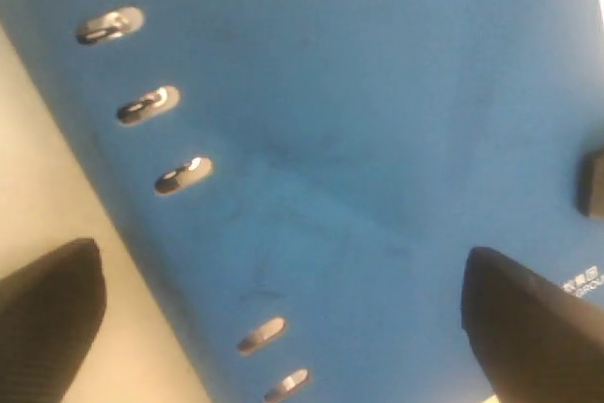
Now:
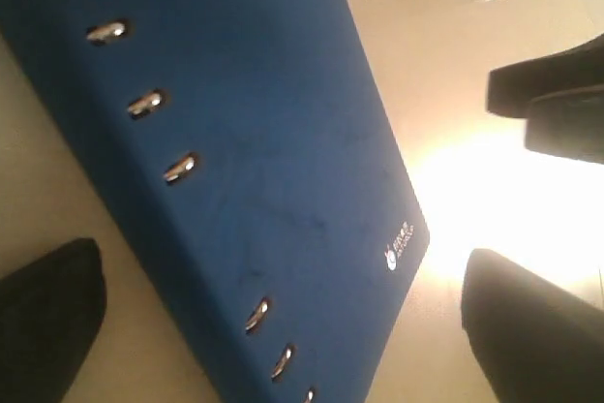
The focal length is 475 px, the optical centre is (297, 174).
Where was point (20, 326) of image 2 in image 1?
on the gripper
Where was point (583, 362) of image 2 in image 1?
on the gripper
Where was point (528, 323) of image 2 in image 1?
on the gripper
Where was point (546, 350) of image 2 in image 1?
on the gripper
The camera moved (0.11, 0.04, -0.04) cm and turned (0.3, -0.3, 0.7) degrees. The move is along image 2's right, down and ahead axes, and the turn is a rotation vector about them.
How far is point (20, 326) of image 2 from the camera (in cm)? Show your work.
In image 1: it moves with the camera, so can't triangulate
Estimated depth ~ 7.7 cm
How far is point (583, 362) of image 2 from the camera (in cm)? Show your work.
In image 1: it moves with the camera, so can't triangulate
Estimated depth ~ 7.6 cm
